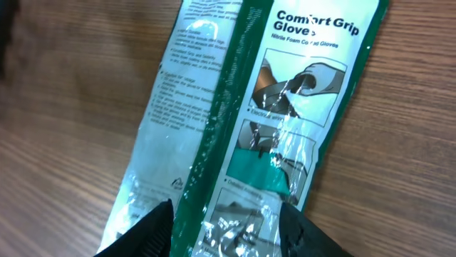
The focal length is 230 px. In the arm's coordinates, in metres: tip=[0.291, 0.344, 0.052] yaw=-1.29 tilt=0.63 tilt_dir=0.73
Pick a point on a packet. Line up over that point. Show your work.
Packet: pixel (265, 57)
Spot straight below the gripper: (249, 195)
Offset right in the picture ≈ 0.011 m
Offset up in the picture ≈ 0.086 m
Picture right, in the arm's axes = (cos(yaw), sin(yaw)) = (cos(-1.29), sin(-1.29)) = (0.277, -0.961)
Picture up, in the arm's axes = (-sin(yaw), cos(yaw)) = (0.961, 0.277)
Move = offset right × picture right + offset up × picture up = 0.011 × (0.277, -0.961) + 0.086 × (0.961, 0.277) = (0.086, 0.013) m
Target = tip + move = (0.291, 0.344) + (0.086, 0.013) = (0.377, 0.357) m
Distance to move = √(0.086² + 0.013²) = 0.087 m
Already lined up (within 0.02 m)? 0.087 ≥ 0.02, so no
